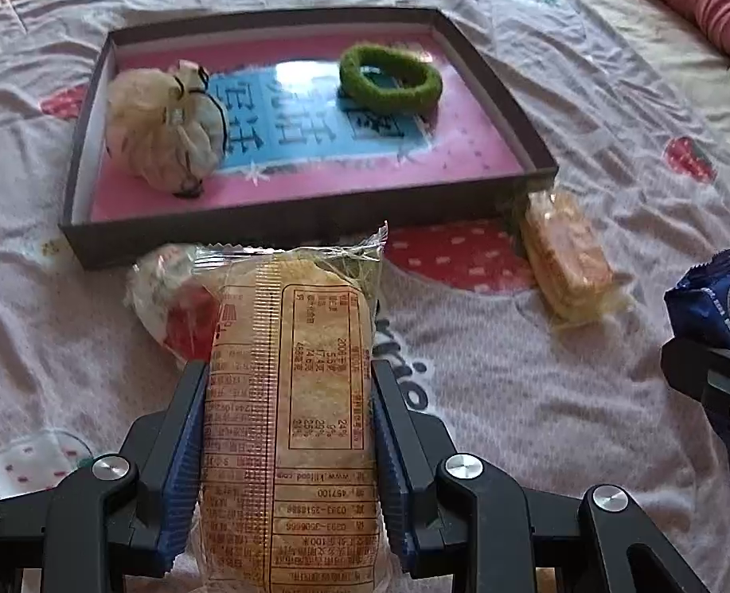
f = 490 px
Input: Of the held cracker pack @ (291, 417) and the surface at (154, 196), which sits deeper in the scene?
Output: the surface at (154, 196)
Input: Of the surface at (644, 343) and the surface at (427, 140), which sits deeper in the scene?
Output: the surface at (427, 140)
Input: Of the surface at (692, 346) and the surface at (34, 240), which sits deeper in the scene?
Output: the surface at (34, 240)
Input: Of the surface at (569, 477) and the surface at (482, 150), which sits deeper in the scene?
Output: the surface at (482, 150)
